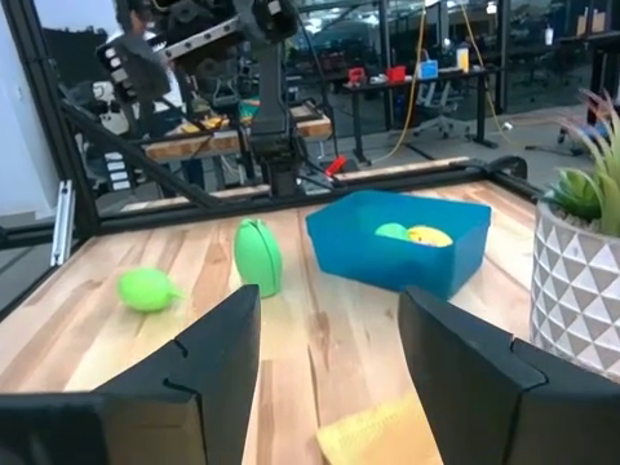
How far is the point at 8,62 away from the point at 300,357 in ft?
13.748

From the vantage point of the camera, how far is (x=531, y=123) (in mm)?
4972

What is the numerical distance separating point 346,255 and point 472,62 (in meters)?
4.183

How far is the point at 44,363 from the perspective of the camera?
0.407m

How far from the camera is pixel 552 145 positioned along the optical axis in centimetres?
424.4

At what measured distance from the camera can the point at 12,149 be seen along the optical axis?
3.536 meters

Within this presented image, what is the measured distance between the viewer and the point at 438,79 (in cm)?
392.4

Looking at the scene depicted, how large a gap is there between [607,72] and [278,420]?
4.494 metres

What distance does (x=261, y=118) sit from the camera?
700 mm

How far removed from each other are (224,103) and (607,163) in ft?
4.922

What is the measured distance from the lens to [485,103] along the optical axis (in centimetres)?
468.7

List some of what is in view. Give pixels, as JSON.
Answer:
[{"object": "blue container", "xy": [407, 239]}]

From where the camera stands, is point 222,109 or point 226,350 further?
point 222,109

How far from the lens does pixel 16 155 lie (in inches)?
140.08

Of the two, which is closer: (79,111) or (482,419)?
(482,419)

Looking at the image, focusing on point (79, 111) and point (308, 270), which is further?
point (79, 111)

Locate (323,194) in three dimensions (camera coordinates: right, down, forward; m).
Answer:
(0.023, -0.068, 0.754)

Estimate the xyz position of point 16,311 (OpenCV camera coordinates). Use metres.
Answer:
(-0.368, 0.100, 0.513)
